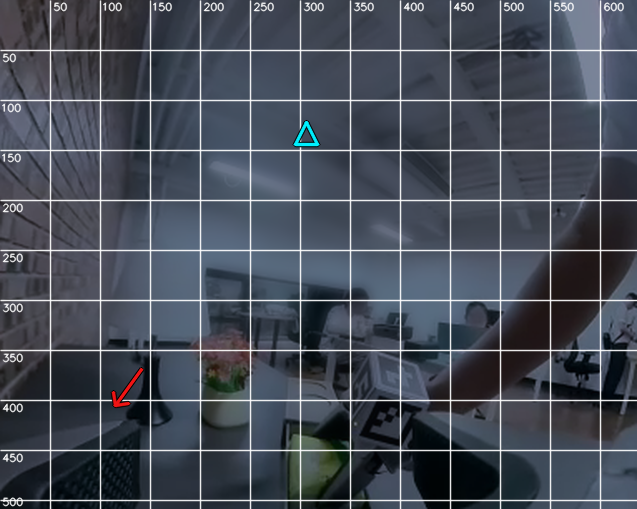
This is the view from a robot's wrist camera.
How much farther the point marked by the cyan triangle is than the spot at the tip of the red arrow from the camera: 202 cm.
